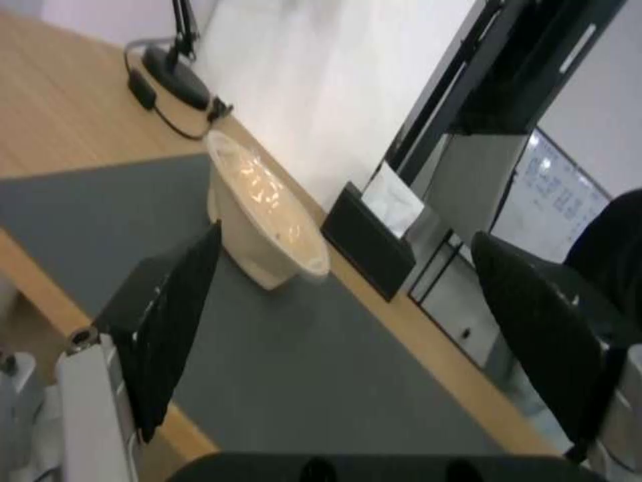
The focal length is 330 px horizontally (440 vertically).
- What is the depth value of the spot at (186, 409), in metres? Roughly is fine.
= 0.24
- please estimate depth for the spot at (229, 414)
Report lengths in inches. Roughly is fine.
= 10
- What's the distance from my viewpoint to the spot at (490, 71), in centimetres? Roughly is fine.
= 91
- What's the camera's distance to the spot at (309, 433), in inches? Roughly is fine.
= 12
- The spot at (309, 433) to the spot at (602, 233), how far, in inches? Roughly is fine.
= 54
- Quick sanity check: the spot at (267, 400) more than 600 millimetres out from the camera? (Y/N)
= N
